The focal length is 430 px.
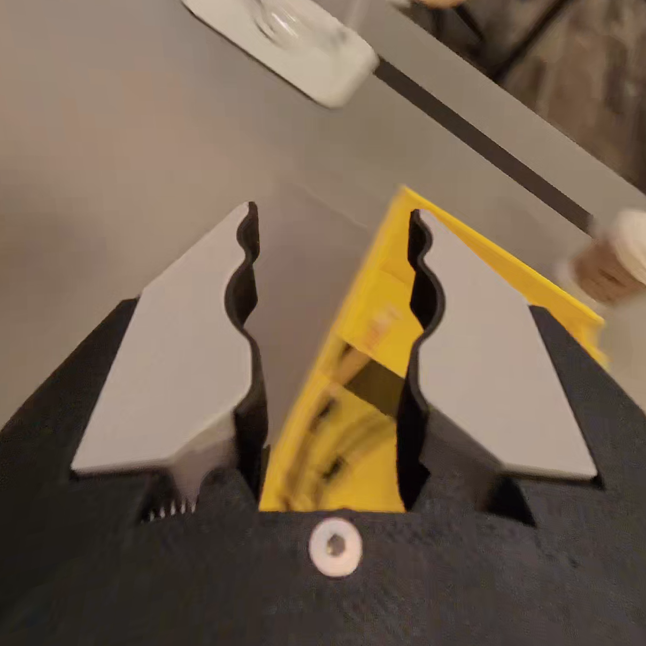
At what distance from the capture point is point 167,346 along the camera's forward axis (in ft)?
0.274

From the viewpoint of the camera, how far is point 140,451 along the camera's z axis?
0.069 meters

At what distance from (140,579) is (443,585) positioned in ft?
0.108

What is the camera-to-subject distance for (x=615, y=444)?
0.224 ft

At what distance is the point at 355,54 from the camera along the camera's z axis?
0.537 m

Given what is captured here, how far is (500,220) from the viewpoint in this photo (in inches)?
21.24

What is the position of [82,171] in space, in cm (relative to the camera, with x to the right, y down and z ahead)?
(-21.0, -13.9, 36.3)

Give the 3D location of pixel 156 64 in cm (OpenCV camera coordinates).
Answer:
(-17.8, -28.3, 42.2)

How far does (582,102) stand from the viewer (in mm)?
2160

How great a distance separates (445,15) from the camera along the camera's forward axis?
1956 millimetres

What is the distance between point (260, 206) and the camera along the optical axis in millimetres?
417

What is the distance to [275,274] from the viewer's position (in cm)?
40.1

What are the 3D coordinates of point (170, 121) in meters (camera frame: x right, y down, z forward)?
(-0.154, -0.210, 0.408)
